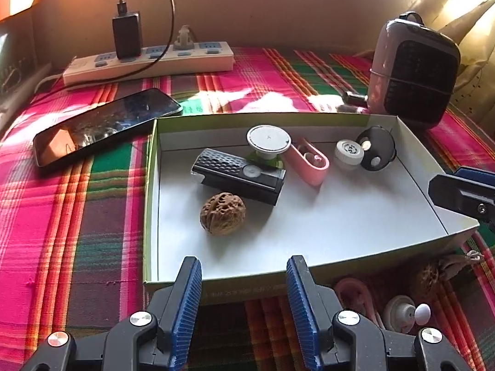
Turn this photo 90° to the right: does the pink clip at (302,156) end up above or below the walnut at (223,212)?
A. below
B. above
A.
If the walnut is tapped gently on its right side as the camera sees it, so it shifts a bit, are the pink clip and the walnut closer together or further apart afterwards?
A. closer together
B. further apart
B.
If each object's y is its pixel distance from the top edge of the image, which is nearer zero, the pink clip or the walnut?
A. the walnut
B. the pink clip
B.
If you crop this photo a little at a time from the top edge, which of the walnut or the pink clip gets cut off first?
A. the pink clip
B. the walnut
A.
